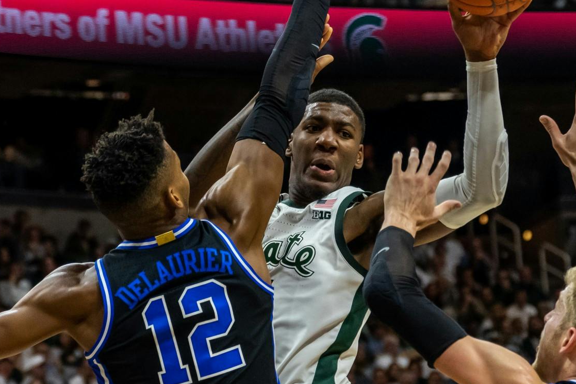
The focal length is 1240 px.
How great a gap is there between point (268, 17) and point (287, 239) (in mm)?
13191

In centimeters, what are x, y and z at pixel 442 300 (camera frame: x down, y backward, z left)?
(148, -1698, -210)

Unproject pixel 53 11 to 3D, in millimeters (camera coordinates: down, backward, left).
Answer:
(-2483, -17052, 3213)

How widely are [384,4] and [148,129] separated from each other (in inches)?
598

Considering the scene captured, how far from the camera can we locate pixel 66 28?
56.2 feet

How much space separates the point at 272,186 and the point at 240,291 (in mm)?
370

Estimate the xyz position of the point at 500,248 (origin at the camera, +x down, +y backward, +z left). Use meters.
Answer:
(0.95, -20.80, -3.54)

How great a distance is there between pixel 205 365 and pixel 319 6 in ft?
4.52

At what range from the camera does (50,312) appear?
3664mm

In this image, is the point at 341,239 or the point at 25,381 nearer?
the point at 341,239

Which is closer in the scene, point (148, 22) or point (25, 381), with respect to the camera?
point (25, 381)

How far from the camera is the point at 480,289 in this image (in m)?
17.5

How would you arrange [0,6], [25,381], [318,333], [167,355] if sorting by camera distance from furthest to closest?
[0,6] → [25,381] → [318,333] → [167,355]

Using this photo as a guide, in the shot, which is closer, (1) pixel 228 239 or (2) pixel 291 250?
(1) pixel 228 239

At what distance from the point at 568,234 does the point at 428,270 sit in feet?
12.9

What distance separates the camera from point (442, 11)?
18.6m

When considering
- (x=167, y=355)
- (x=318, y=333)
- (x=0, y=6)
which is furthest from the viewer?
(x=0, y=6)

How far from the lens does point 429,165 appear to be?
3901 millimetres

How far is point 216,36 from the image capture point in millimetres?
17956

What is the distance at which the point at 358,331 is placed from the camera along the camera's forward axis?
5.06 metres

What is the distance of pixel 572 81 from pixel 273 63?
646 inches

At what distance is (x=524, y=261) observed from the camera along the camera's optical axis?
2114cm

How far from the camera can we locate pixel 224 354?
3.74m
